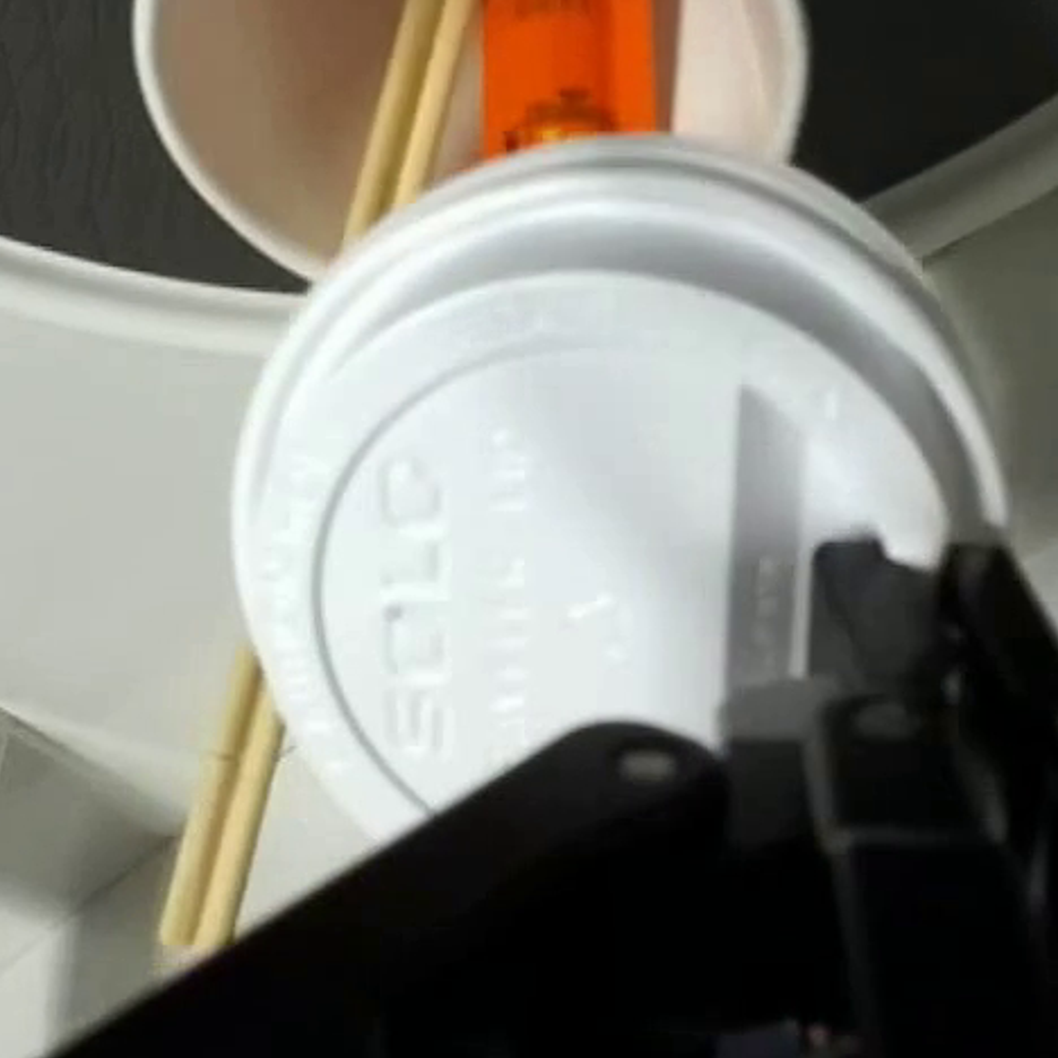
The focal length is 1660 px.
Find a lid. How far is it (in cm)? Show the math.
Position in the image: (611, 387)
Opposite edges: (241, 590), (942, 316)
Size in the image = √((942 − 241)² + (590 − 316)²) = 753 px
True size ≈ 7.9 cm
Distance = focal length × true size ÷ size in the image = 1660 × 7.9 ÷ 753 = 17.4 cm
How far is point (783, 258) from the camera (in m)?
0.160
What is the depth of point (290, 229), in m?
0.236
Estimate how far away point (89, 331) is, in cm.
43.2
